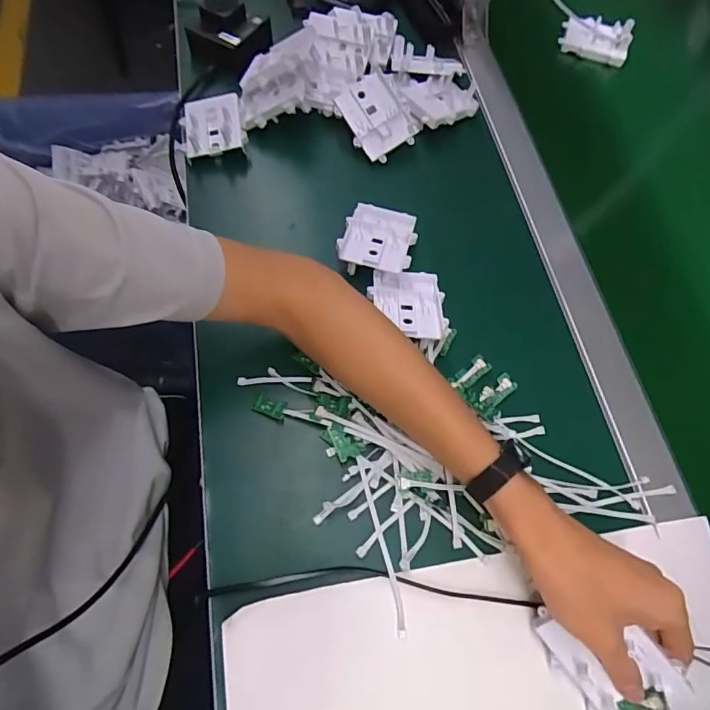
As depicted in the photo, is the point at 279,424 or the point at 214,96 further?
the point at 214,96

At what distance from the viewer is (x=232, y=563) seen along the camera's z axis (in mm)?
360

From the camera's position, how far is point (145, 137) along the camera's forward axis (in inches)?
30.90

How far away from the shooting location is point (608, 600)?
29.7 centimetres

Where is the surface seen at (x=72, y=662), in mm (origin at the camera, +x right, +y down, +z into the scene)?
(-231, 251, 396)

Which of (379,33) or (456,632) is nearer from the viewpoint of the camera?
(456,632)

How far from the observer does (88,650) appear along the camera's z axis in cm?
40.5

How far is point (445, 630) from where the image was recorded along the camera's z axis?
353 mm

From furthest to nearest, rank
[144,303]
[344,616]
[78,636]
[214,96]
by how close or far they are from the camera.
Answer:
[214,96] → [78,636] → [344,616] → [144,303]

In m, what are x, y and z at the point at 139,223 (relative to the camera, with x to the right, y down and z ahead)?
(-0.132, -0.080, 0.296)

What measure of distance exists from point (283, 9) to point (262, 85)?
0.198 metres

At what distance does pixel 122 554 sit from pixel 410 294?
0.348 m

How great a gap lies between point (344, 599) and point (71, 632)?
0.235 metres

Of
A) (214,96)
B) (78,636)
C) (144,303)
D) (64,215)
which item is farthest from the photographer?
(214,96)

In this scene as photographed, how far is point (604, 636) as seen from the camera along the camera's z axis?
29.8 centimetres

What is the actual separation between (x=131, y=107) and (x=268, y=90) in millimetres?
377

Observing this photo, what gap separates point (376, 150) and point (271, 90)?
0.426 ft

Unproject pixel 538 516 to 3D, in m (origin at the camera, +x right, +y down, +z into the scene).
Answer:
(0.117, 0.103, 0.310)

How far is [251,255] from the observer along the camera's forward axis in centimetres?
35.2

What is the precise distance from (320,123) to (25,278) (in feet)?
1.222

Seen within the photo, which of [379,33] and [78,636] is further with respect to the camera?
[379,33]

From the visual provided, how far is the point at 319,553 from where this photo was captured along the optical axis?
368 mm

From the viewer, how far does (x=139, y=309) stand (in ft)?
0.994
